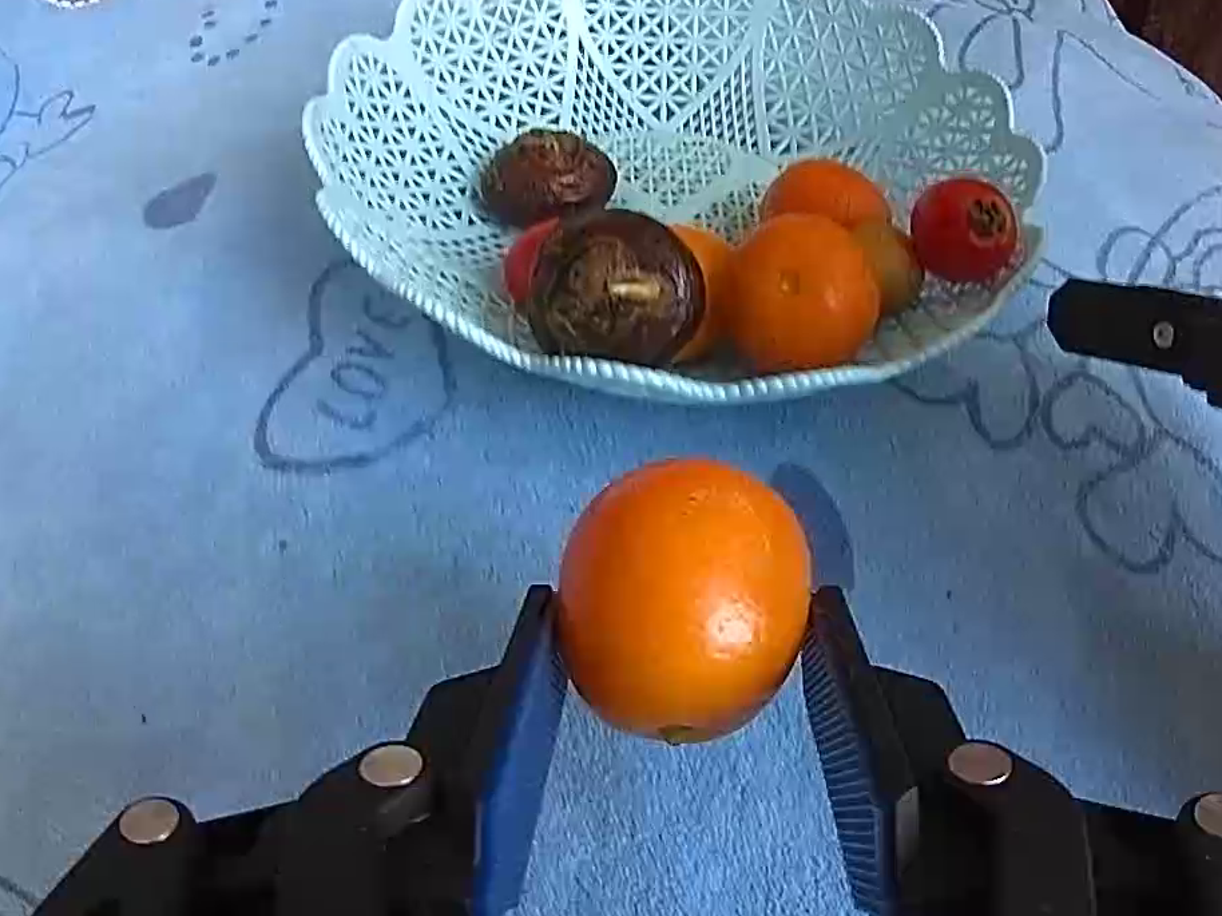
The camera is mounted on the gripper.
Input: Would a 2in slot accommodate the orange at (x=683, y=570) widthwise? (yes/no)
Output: yes
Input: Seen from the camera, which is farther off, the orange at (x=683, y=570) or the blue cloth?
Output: blue cloth
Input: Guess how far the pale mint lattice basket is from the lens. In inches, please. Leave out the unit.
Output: 11.8
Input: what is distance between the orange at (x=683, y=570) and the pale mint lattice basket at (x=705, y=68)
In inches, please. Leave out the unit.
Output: 9.8
